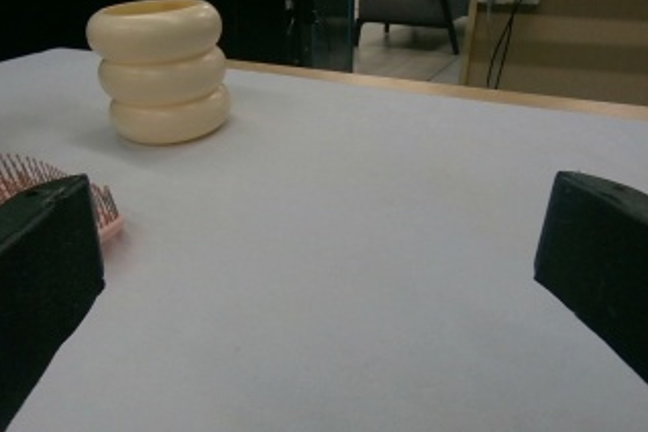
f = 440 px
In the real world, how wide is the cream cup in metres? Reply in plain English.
I'd put it at 0.096 metres.
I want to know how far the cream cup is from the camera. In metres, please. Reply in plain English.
Around 0.330 metres.
